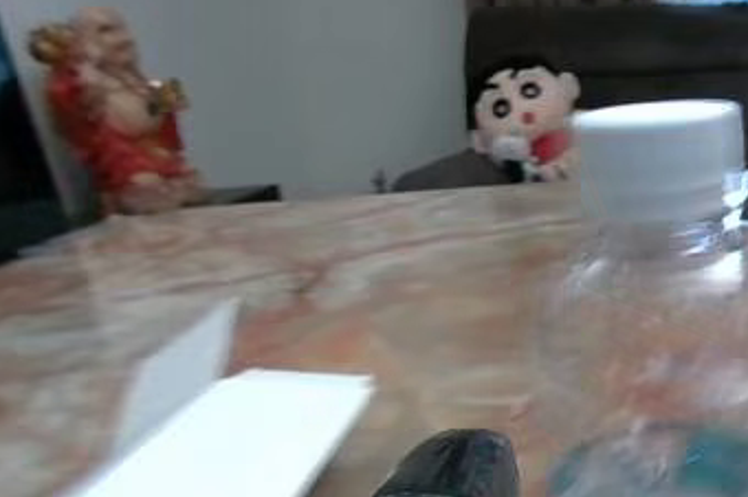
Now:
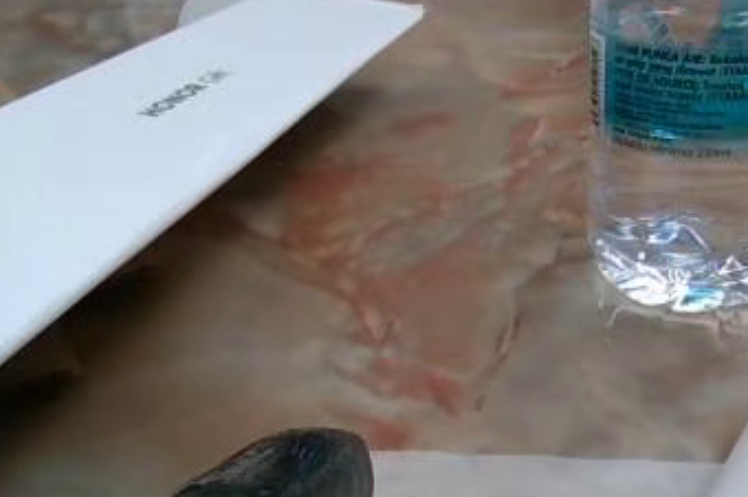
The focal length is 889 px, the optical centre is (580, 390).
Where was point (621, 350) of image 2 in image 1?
out of view
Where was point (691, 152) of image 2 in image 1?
out of view
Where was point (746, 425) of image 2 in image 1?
out of view
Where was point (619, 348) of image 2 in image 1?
out of view
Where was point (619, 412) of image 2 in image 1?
out of view
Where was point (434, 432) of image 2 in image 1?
out of view
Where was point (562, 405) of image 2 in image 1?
out of view
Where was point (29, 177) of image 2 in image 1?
out of view
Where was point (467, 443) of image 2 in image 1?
out of view
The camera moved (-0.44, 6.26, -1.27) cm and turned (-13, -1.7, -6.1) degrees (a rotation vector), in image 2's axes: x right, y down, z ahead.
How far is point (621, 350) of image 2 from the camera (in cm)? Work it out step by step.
In image 1: out of view, so can't triangulate
Estimated depth ≈ 20.8 cm
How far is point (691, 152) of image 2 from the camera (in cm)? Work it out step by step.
In image 1: out of view, so can't triangulate
Estimated depth ≈ 19.3 cm
